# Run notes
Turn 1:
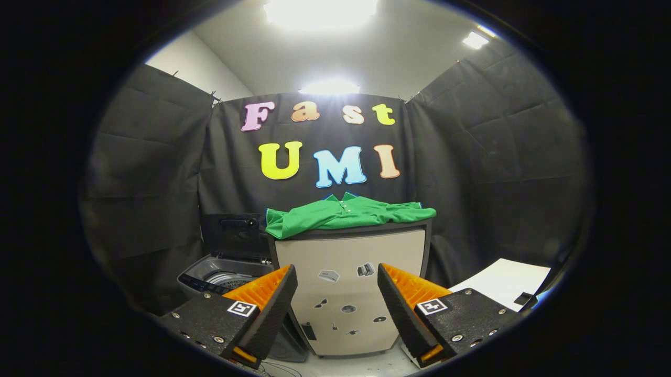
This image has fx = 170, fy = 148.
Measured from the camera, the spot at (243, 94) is 196.8 centimeters away.
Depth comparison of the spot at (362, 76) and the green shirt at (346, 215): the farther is the spot at (362, 76).
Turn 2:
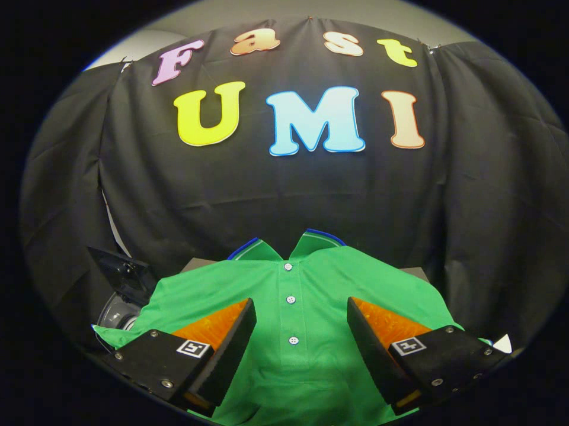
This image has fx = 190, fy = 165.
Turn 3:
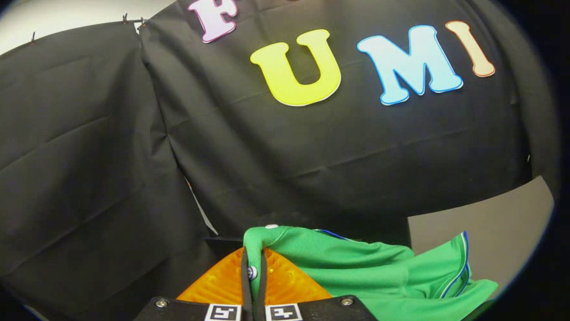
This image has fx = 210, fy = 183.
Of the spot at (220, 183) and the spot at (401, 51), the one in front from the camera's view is the spot at (401, 51).
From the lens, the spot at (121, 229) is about 57.2 centimeters away.
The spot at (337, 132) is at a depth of 76.1 centimeters.
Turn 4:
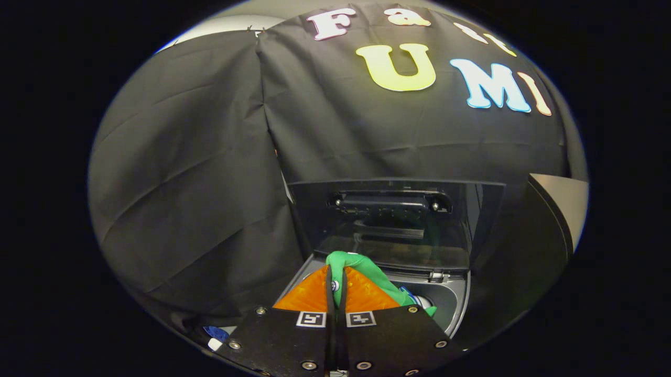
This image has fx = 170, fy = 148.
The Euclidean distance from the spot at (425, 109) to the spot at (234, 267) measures 113.5 centimeters.
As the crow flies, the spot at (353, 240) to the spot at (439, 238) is 16.9 centimeters.
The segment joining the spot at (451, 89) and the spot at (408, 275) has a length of 76.6 centimeters.
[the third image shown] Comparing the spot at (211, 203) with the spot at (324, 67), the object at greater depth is the spot at (211, 203).
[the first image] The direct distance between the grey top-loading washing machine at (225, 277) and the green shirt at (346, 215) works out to 64.1 centimeters.
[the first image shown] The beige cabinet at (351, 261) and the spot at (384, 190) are 87.8 centimeters apart.
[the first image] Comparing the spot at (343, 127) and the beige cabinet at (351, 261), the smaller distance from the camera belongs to the beige cabinet at (351, 261).
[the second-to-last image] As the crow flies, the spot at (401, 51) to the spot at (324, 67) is 32.0 centimeters.
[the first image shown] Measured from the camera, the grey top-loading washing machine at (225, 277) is 53.5 centimeters away.
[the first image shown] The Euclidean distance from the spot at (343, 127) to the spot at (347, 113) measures 18.1 centimeters.
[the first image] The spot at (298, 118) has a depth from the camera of 121.4 centimeters.
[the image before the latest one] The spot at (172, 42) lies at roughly 72.9 centimeters from the camera.
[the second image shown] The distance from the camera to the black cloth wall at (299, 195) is 73.4 centimeters.
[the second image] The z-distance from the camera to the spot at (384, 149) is 61.2 centimeters.
